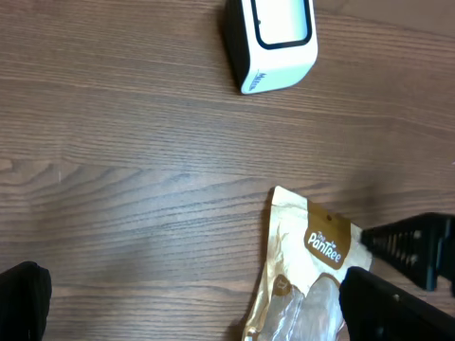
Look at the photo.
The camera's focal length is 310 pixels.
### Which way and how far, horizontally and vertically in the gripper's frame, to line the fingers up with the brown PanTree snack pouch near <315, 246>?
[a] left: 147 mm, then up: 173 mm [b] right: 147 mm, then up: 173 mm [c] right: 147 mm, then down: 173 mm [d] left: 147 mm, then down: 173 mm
[c] right: 147 mm, then down: 173 mm

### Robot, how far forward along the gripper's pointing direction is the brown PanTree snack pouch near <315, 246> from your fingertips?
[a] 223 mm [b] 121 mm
[a] 223 mm

